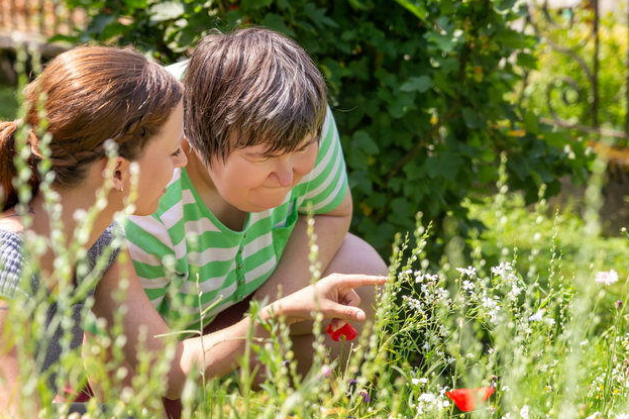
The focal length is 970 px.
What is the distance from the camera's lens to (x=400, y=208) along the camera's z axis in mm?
3271

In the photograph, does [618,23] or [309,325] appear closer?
[309,325]

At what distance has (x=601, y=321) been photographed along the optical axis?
3.30 meters

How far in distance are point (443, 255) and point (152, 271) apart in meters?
1.24

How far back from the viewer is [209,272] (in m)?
2.48

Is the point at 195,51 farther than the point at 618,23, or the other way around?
the point at 618,23

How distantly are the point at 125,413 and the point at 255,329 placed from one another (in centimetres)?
73

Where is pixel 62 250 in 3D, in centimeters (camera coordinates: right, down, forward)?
(-32, 5, 125)

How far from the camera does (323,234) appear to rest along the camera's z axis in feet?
8.75

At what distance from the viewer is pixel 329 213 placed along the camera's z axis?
2737 mm

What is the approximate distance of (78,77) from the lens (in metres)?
1.91

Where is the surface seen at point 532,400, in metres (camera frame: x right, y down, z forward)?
(0.35, 0.31, 1.54)

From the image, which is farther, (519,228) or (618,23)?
(618,23)

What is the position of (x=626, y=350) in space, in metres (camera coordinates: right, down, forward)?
(0.74, 0.33, 2.25)

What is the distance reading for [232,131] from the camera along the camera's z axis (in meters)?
2.20

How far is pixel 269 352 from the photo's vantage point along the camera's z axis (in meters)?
1.39

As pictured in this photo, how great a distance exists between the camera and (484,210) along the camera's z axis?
15.3ft

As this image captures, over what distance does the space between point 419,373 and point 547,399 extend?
31cm

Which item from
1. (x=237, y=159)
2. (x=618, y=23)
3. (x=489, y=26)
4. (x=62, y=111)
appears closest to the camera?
(x=62, y=111)

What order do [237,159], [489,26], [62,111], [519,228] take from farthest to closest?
[519,228]
[489,26]
[237,159]
[62,111]

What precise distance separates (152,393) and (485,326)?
94 cm

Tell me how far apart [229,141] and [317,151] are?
0.29m

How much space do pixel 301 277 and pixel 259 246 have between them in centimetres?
14
